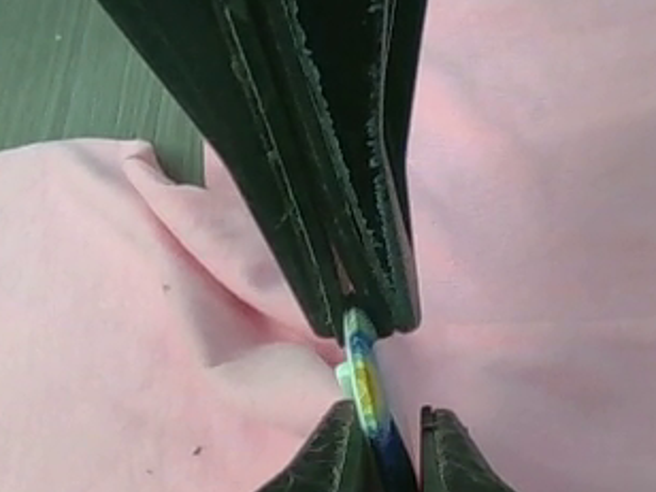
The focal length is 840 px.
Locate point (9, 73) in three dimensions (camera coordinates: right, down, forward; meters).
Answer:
(-0.138, -0.074, 0.389)

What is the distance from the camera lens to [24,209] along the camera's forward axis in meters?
0.333

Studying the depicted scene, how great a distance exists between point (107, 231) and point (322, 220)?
194 millimetres

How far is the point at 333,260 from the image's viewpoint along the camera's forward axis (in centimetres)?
13.1

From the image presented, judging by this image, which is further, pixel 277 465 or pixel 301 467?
pixel 277 465

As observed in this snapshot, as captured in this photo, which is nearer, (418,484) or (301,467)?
(301,467)

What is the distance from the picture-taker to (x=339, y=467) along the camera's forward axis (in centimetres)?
10.9

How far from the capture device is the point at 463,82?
270 mm

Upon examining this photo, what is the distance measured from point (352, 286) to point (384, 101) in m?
0.032

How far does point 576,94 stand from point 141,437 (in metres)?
0.167

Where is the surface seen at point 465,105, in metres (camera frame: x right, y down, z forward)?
(0.043, -0.044, 0.264)

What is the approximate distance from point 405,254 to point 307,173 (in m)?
0.022

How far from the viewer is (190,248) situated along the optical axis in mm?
272

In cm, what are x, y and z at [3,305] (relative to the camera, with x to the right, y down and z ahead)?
(-11.6, 2.2, 31.2)

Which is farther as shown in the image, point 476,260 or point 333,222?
point 476,260

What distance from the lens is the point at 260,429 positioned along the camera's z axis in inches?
9.33

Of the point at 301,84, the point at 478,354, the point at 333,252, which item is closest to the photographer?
the point at 301,84

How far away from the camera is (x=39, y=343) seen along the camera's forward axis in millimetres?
294

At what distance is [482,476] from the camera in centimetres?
10.4

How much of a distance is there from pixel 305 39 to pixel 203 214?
0.569 feet

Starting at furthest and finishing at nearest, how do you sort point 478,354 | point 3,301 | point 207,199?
point 3,301, point 207,199, point 478,354

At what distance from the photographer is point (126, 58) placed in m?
0.357

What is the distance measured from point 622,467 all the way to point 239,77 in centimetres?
13.3
